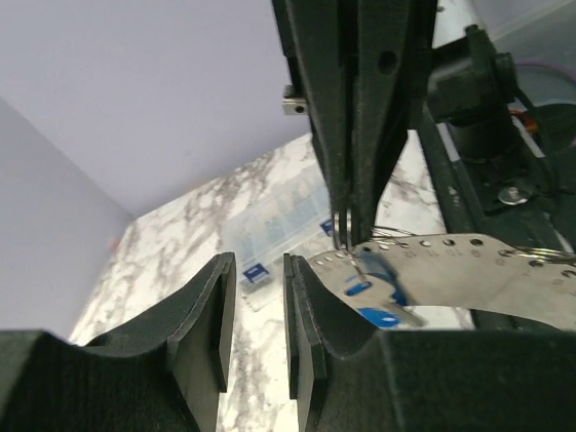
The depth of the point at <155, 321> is 84 millimetres.
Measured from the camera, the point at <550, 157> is 432 millimetres away.
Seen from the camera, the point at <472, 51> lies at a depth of 382 millimetres.
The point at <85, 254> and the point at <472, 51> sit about 827 millimetres from each other.
